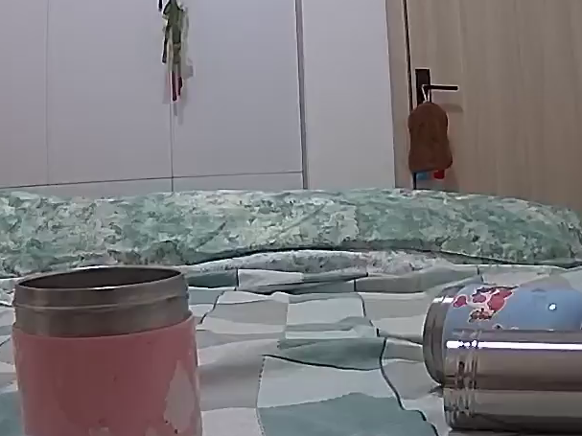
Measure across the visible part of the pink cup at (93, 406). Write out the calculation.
Actual size: about 7.7 cm
Edge pixels: (22, 412), (199, 398)
Size in the image = sqrt((199 - 22)^2 + (412 - 398)^2) = 178 px
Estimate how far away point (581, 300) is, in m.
0.47
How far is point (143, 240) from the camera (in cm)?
119.8
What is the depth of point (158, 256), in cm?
115.4
